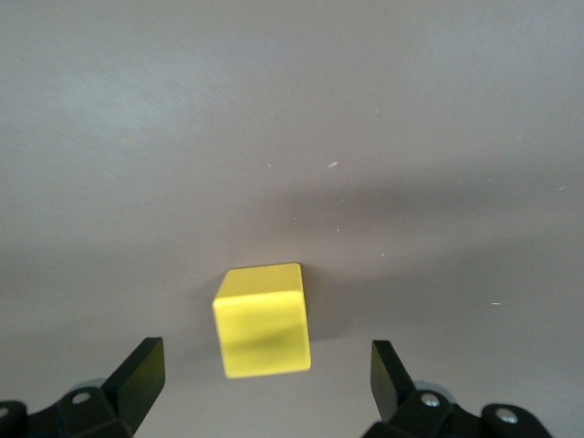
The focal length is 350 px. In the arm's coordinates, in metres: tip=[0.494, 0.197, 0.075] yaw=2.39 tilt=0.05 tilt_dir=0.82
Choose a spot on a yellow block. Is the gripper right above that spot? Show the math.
Yellow block: at (264, 318)
Going straight down, the gripper lands at: (273, 325)
Gap right in the picture ≈ -0.005 m
Gap up in the picture ≈ 0.004 m
Picture right, in the arm's axes = (cos(yaw), sin(yaw)) = (cos(2.39), sin(2.39)) = (-0.731, 0.683)
Picture up, in the arm's axes = (-sin(yaw), cos(yaw)) = (-0.683, -0.731)
Move = gap right · picture right + gap up · picture up = -0.005 · (-0.731, 0.683) + 0.004 · (-0.683, -0.731) = (0.001, -0.006) m
Goal = tip + move = (0.494, 0.197) + (0.001, -0.006) = (0.495, 0.191) m
Length of the move = √(0.001² + (-0.006)²) = 0.006 m
Lined up (within 0.02 m)? 0.006 < 0.02, so yes
